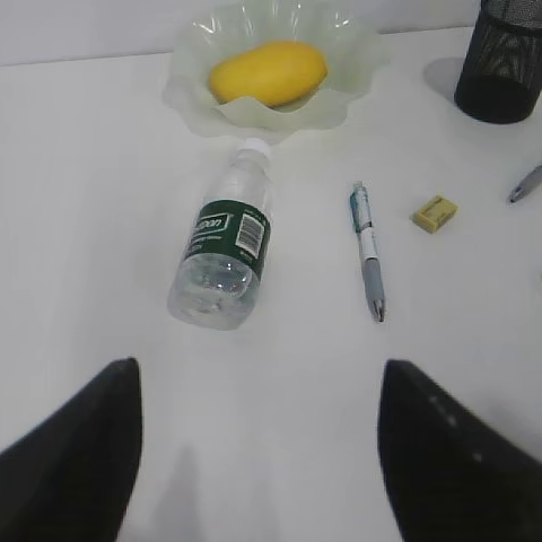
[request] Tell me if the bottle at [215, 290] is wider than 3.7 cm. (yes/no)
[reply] Yes
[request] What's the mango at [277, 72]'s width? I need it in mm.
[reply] Approximately 59 mm
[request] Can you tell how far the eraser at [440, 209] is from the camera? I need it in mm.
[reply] Approximately 461 mm
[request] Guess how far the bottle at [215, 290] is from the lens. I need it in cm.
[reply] Approximately 38.0 cm
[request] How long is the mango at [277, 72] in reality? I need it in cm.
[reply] Approximately 11.2 cm
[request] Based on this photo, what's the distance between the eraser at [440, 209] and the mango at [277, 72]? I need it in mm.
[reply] Approximately 205 mm
